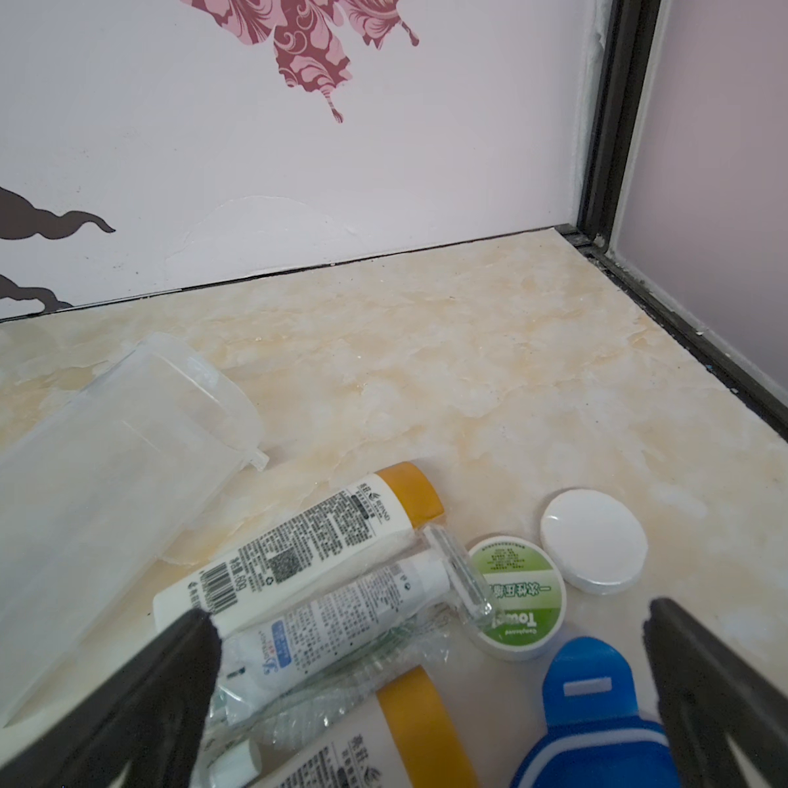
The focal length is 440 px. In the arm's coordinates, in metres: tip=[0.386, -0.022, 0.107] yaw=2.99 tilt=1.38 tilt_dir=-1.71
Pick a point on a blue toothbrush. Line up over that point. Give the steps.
Blue toothbrush: pixel (586, 716)
Going straight down, the gripper lands at: (448, 749)
Offset right in the picture ≈ 0.049 m
Offset up in the picture ≈ 0.013 m
Picture right, in the arm's axes = (cos(yaw), sin(yaw)) = (cos(2.99), sin(2.99)) = (-0.989, 0.151)
Picture up, in the arm's axes = (-sin(yaw), cos(yaw)) = (-0.151, -0.989)
Move = offset right × picture right + offset up × picture up = 0.049 × (-0.989, 0.151) + 0.013 × (-0.151, -0.989) = (-0.050, -0.005) m
Target = tip + move = (0.386, -0.022) + (-0.050, -0.005) = (0.336, -0.027) m
Distance to move = √((-0.050)² + (-0.005)²) = 0.050 m
Lined up before moving (within 0.02 m)? 0.050 ≥ 0.02, so no
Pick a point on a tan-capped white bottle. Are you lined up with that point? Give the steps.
Tan-capped white bottle: pixel (294, 552)
Going straight down, the gripper lands at: (448, 749)
Offset right in the picture ≈ -0.063 m
Offset up in the picture ≈ 0.062 m
Picture right, in the arm's axes = (cos(yaw), sin(yaw)) = (cos(2.99), sin(2.99)) = (-0.989, 0.151)
Picture up, in the arm's axes = (-sin(yaw), cos(yaw)) = (-0.151, -0.989)
Move = offset right × picture right + offset up × picture up = -0.063 × (-0.989, 0.151) + 0.062 × (-0.151, -0.989) = (0.053, -0.071) m
Target = tip + move = (0.386, -0.022) + (0.053, -0.071) = (0.439, -0.093) m
Distance to move = √(0.053² + (-0.071)²) = 0.089 m
Lined up (within 0.02 m)? 0.089 ≥ 0.02, so no
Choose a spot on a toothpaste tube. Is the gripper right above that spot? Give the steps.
Toothpaste tube: pixel (335, 628)
Going straight down, the gripper lands at: (448, 749)
Offset right in the picture ≈ -0.040 m
Offset up in the picture ≈ 0.031 m
Picture right, in the arm's axes = (cos(yaw), sin(yaw)) = (cos(2.99), sin(2.99)) = (-0.989, 0.151)
Picture up, in the arm's axes = (-sin(yaw), cos(yaw)) = (-0.151, -0.989)
Move = offset right × picture right + offset up × picture up = -0.040 × (-0.989, 0.151) + 0.031 × (-0.151, -0.989) = (0.035, -0.037) m
Target = tip + move = (0.386, -0.022) + (0.035, -0.037) = (0.421, -0.059) m
Distance to move = √(0.035² + (-0.037)²) = 0.051 m
Lined up (within 0.02 m)? 0.051 ≥ 0.02, so no
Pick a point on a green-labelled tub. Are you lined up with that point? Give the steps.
Green-labelled tub: pixel (519, 601)
Going straight down, the gripper lands at: (448, 749)
Offset right in the picture ≈ 0.030 m
Offset up in the picture ≈ 0.048 m
Picture right, in the arm's axes = (cos(yaw), sin(yaw)) = (cos(2.99), sin(2.99)) = (-0.989, 0.151)
Picture up, in the arm's axes = (-sin(yaw), cos(yaw)) = (-0.151, -0.989)
Move = offset right × picture right + offset up × picture up = 0.030 × (-0.989, 0.151) + 0.048 × (-0.151, -0.989) = (-0.037, -0.043) m
Target = tip + move = (0.386, -0.022) + (-0.037, -0.043) = (0.349, -0.065) m
Distance to move = √((-0.037)² + (-0.043)²) = 0.057 m
Lined up (within 0.02 m)? 0.057 ≥ 0.02, so no
